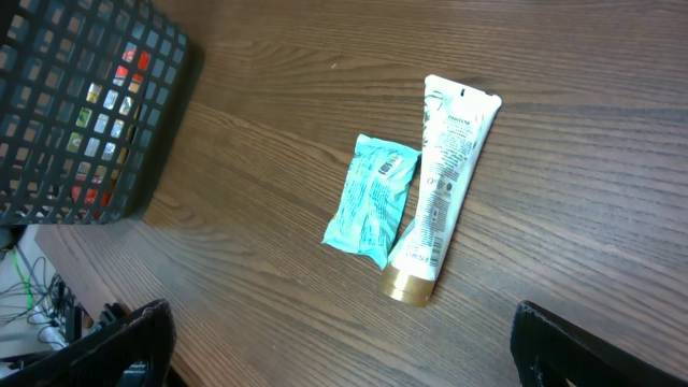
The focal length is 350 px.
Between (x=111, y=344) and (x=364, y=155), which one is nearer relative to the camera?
(x=111, y=344)

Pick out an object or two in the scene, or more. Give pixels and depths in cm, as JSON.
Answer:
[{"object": "packet", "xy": [373, 201], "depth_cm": 35.1}, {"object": "basket", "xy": [75, 108], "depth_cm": 45.1}]

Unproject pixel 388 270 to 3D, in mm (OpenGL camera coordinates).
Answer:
(44, -71, -317)

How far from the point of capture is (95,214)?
0.523 meters

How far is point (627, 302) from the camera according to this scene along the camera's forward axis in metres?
0.261

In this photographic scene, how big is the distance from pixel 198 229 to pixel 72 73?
0.257 m

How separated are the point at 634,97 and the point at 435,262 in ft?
0.701

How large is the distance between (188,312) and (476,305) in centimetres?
39.3

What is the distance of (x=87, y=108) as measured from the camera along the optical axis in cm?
46.2

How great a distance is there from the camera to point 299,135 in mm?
460

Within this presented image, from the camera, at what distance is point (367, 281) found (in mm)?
370

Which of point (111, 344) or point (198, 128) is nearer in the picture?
point (111, 344)

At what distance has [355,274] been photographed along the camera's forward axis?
0.379m

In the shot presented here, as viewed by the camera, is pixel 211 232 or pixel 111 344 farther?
pixel 211 232

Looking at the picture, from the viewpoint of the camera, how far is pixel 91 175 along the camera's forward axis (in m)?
0.494

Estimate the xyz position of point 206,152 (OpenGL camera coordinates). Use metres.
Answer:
(-0.211, 0.063, -0.550)

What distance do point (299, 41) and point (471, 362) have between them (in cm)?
44.9

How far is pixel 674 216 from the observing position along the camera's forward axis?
0.847ft
